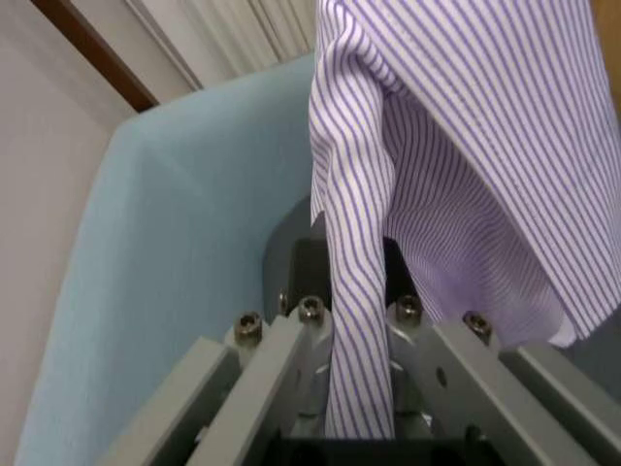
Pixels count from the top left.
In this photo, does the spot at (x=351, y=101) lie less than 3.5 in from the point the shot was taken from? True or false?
False.
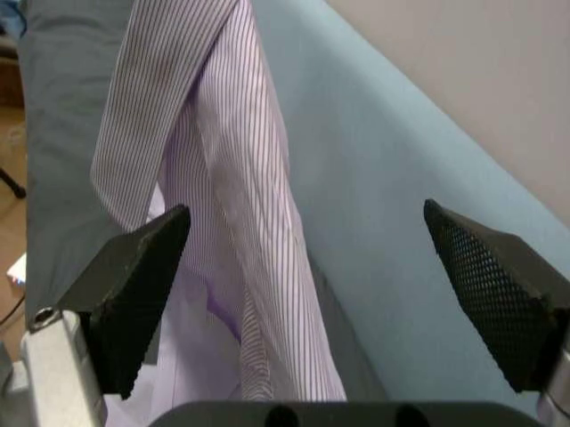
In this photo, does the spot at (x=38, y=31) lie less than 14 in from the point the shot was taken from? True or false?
False.
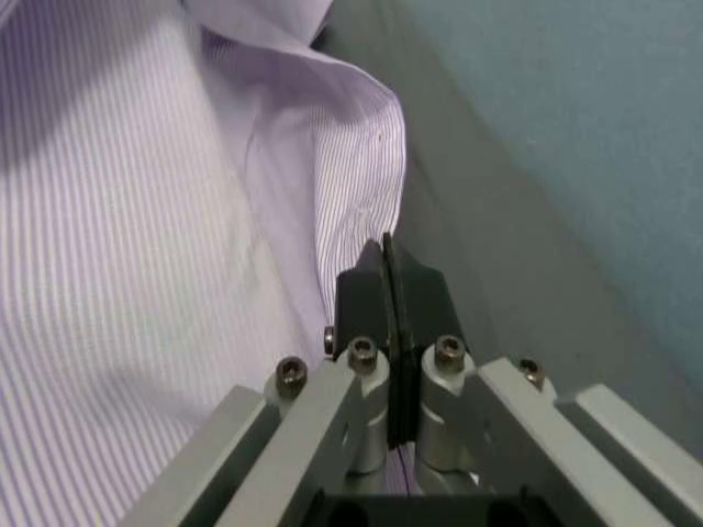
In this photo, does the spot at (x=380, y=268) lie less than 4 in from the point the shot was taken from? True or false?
False.
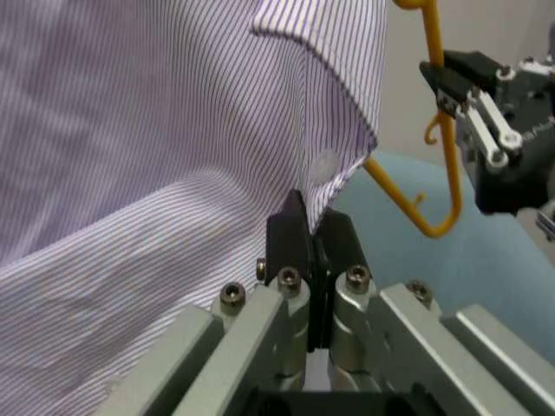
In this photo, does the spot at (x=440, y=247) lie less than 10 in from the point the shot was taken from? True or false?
False.
